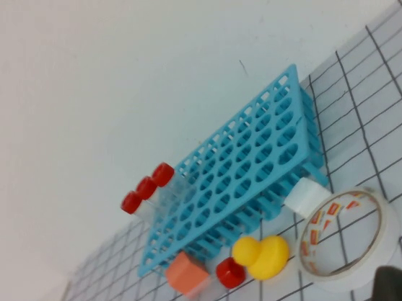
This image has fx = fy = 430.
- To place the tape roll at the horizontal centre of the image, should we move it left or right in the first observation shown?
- left
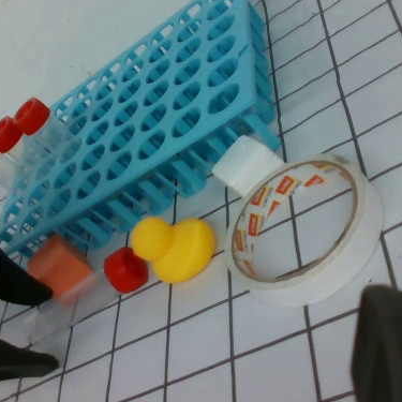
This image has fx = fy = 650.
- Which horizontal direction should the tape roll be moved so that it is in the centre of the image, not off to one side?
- left
